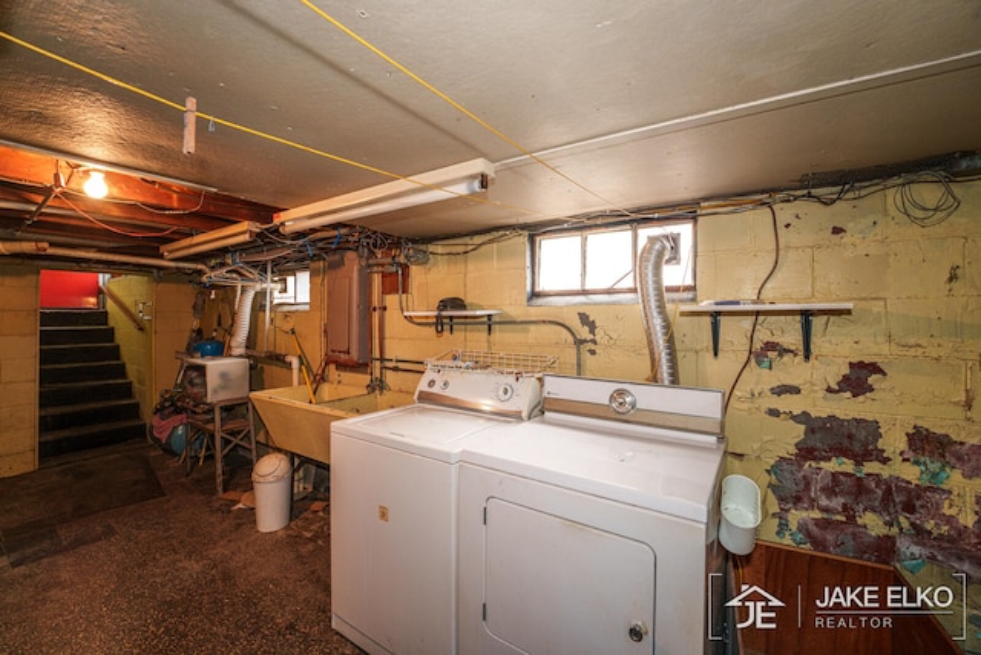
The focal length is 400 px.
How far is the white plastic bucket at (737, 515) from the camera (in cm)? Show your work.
Edge pixels: (742, 474), (737, 556)
Actual size ≈ 27.9 cm
Size in the image = √((742 − 737)² + (556 − 474)²) = 82 px
Depth = focal length × actual size / size in the image = 400 × 27.9 / 82 = 136.1 cm
